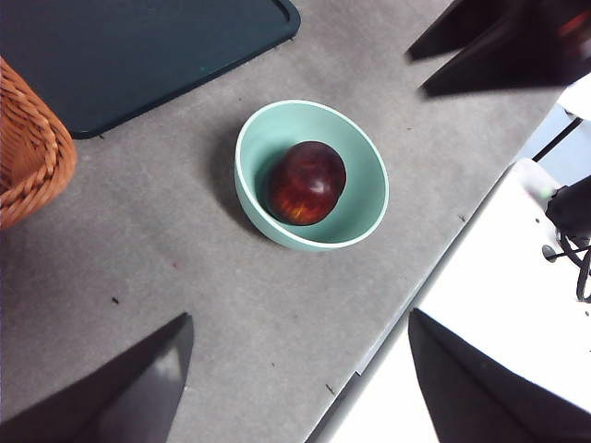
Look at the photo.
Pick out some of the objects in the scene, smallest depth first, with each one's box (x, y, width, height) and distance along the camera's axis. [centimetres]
1. brown wicker basket: [0, 57, 77, 173], 23.4 cm
2. dark red apple: [265, 141, 81, 84], 29.6 cm
3. dark blue tray: [0, 0, 300, 138], 32.4 cm
4. mint green bowl: [235, 100, 154, 151], 33.3 cm

